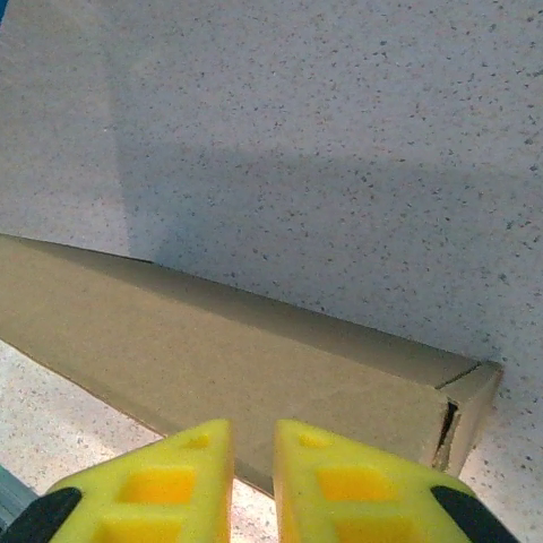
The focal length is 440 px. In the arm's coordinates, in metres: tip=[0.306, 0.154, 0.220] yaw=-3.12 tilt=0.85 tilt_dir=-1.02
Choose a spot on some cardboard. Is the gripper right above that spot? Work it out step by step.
Cardboard: at (178, 350)
Spot straight below the gripper: (327, 425)
Gap right in the picture ≈ -0.056 m
Gap up in the picture ≈ 0.025 m
Picture right, in the arm's axes = (cos(yaw), sin(yaw)) = (cos(-3.12), sin(-3.12)) = (-1.000, -0.022)
Picture up, in the arm's axes = (-sin(yaw), cos(yaw)) = (0.022, -1.000)
Move = gap right × picture right + gap up × picture up = -0.056 × (-1.000, -0.022) + 0.025 × (0.022, -1.000) = (0.057, -0.024) m
Goal = tip + move = (0.306, 0.154) + (0.057, -0.024) = (0.363, 0.130) m
Length of the move = √(0.057² + (-0.024)²) = 0.062 m
Lined up (within 0.02 m)? 0.062 ≥ 0.02, so no
